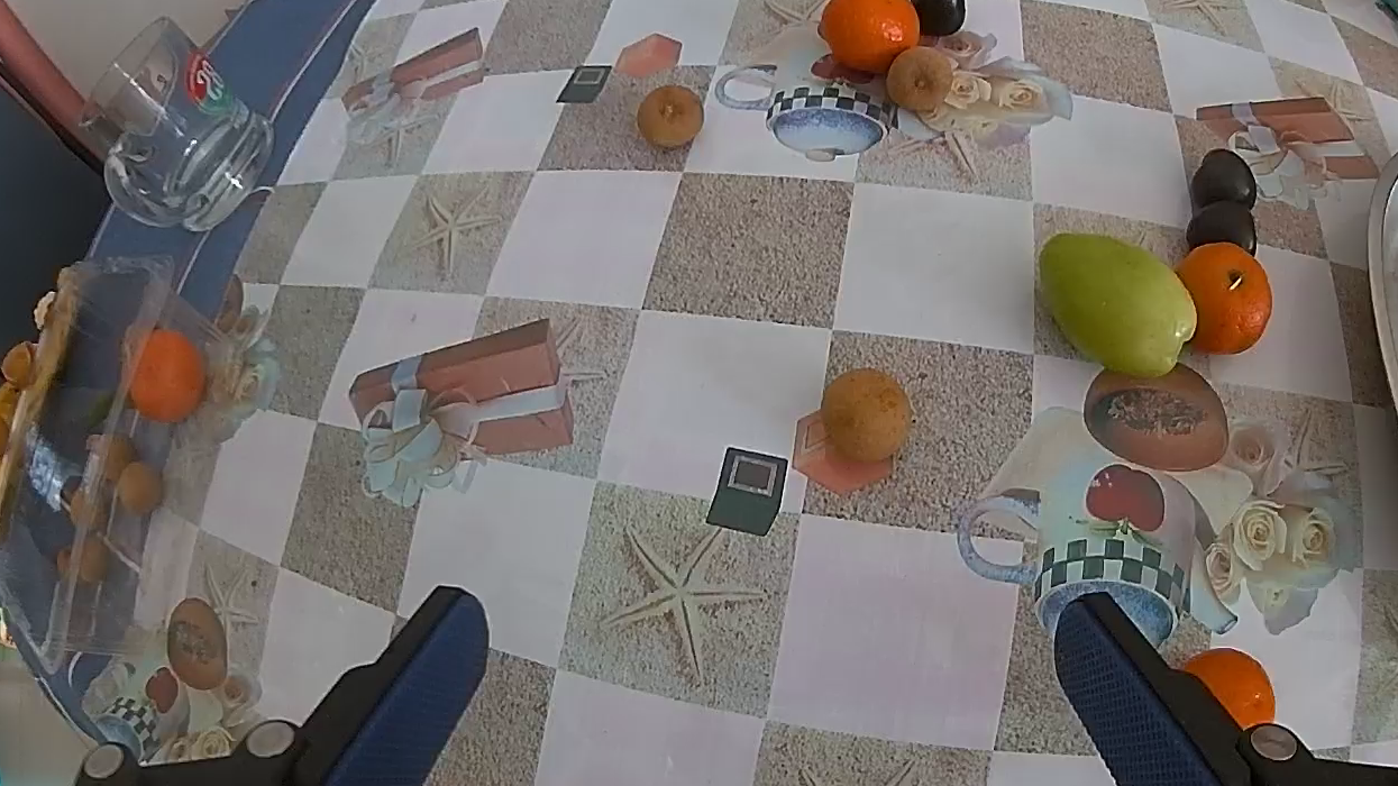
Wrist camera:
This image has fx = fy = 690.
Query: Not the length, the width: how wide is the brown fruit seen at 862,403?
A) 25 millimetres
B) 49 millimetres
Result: A)
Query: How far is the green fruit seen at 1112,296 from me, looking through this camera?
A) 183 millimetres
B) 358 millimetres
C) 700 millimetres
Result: A)
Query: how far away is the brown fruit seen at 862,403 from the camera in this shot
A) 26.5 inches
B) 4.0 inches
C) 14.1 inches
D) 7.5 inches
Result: D)
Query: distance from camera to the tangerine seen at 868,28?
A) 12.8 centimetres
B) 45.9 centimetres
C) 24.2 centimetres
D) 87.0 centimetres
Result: C)
